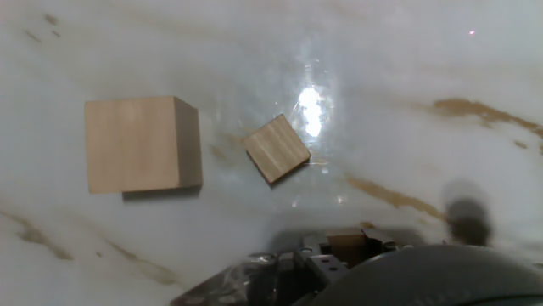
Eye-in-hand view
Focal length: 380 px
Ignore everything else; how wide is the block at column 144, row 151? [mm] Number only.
63

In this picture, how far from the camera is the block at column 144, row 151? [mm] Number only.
203

